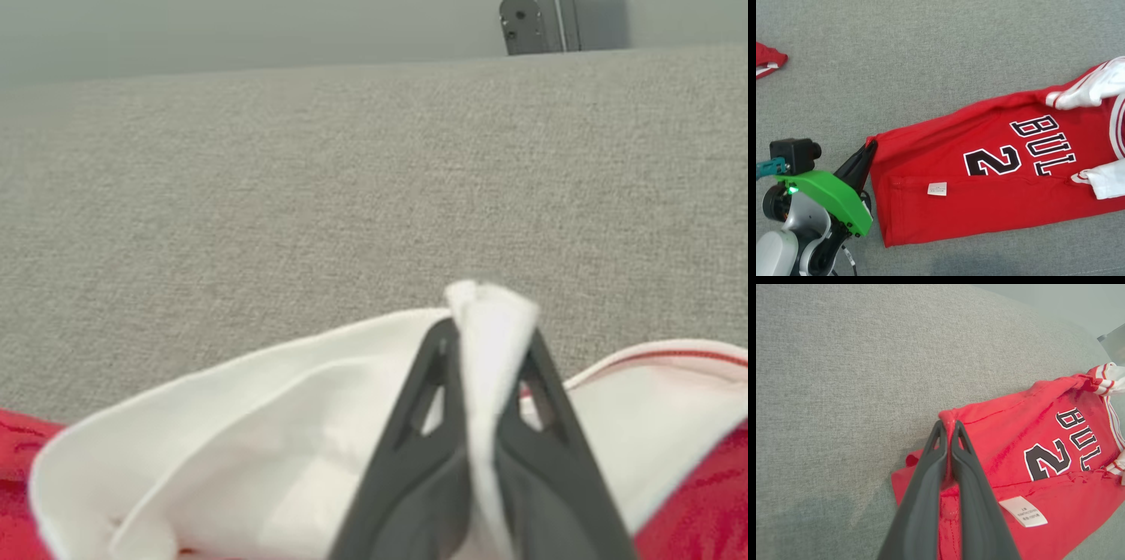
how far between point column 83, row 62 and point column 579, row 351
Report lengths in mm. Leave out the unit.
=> 790
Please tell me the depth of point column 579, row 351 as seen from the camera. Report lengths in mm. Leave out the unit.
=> 216
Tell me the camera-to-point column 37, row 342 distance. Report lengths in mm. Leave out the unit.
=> 291
